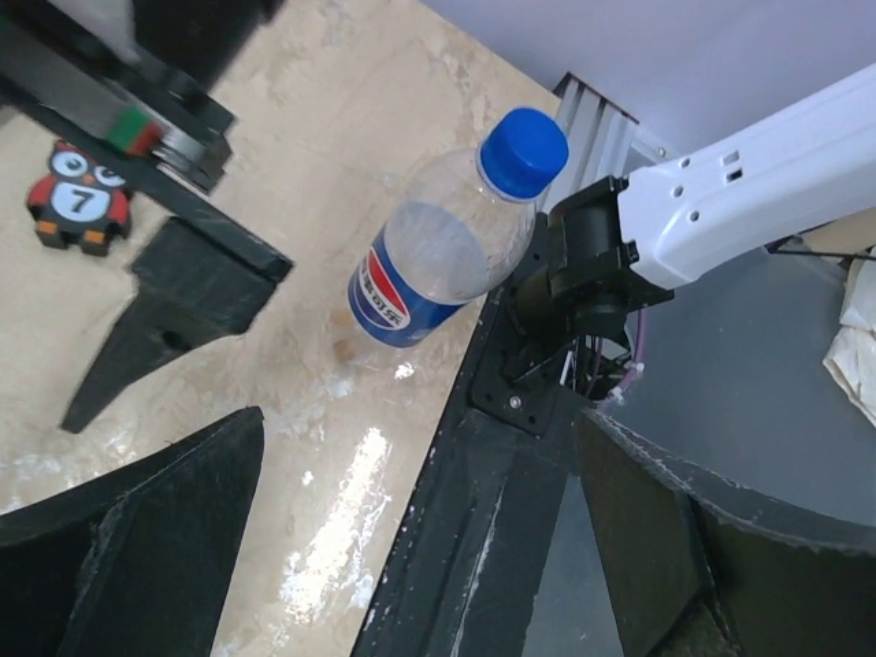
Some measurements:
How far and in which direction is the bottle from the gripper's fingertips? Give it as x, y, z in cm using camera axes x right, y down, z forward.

(1.3, -6.8, 8.6)

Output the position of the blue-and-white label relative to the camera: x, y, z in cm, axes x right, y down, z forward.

(-3.1, -1.2, 29.6)

